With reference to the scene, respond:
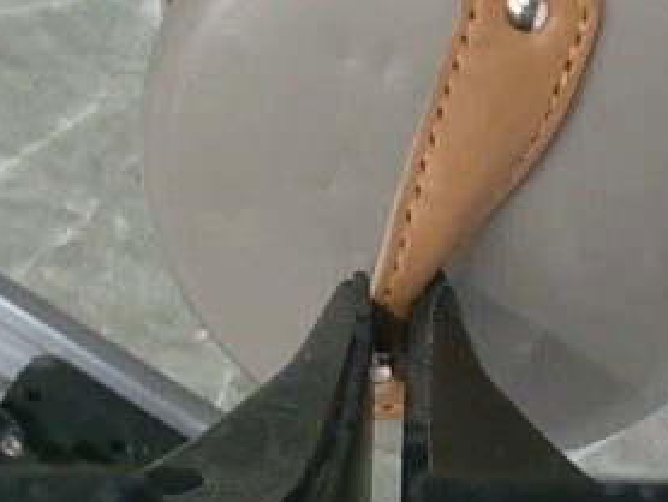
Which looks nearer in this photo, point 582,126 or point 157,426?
point 582,126

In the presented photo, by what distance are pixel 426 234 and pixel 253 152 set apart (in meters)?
0.032

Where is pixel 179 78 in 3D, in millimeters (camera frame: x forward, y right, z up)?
(149, -24, 27)

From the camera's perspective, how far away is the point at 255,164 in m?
0.151

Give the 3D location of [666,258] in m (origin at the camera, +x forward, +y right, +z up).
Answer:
(0.140, 0.051, -0.001)

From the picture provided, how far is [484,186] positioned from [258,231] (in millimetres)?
41

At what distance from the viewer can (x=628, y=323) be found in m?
0.146

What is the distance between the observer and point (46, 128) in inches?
14.70

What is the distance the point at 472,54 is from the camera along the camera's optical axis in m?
0.129

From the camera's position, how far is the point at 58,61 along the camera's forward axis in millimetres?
362

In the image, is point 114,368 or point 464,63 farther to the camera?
point 114,368

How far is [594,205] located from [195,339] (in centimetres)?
28.3

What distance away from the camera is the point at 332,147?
14.6 cm

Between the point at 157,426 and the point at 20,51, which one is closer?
the point at 20,51

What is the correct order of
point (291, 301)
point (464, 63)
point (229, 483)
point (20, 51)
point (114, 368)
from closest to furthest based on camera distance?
1. point (229, 483)
2. point (464, 63)
3. point (291, 301)
4. point (20, 51)
5. point (114, 368)

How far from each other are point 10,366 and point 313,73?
31.6 cm

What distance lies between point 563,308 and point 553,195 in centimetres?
1.9

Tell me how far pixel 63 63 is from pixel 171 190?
0.741ft

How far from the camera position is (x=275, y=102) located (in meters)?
0.146

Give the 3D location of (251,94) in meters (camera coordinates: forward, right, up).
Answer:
(0.147, -0.013, 0.024)

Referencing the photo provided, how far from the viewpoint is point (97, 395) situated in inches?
16.21

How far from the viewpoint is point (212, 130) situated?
15.1 centimetres

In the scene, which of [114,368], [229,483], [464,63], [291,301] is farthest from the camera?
[114,368]
